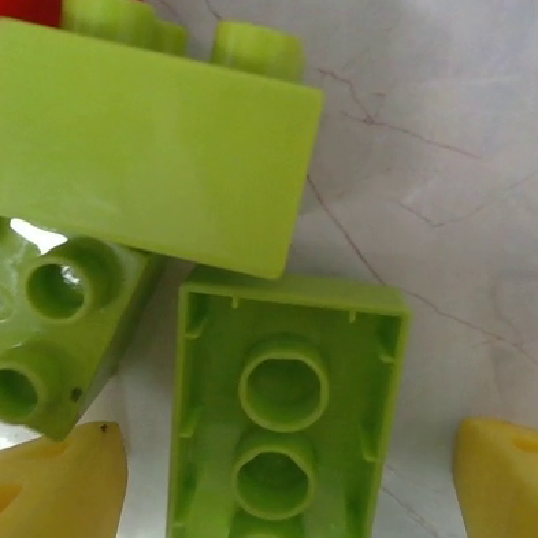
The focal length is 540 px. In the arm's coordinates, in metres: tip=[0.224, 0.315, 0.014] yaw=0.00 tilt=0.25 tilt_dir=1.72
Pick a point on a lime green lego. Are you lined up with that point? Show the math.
Lime green lego: at (292, 360)
Where the gripper would land: (286, 448)
Offset right in the image ≈ 0.002 m
Offset up in the image ≈ 0.019 m
Image right, in the arm's axes = (cos(yaw), sin(yaw)) = (cos(0.00), sin(0.00)) = (1.000, 0.000)
Image up, in the arm's axes = (-sin(yaw), cos(yaw)) = (0.000, 1.000)
Move = offset right × image right + offset up × image up = 0.002 × (1.000, 0.000) + 0.019 × (0.000, 1.000) = (0.002, 0.019) m
New position = tip + move = (0.224, 0.315) + (0.002, 0.019) = (0.226, 0.334) m
Distance to move = √(0.002² + 0.019²) = 0.019 m
Lined up (within 0.02 m)? 0.019 < 0.02, so yes
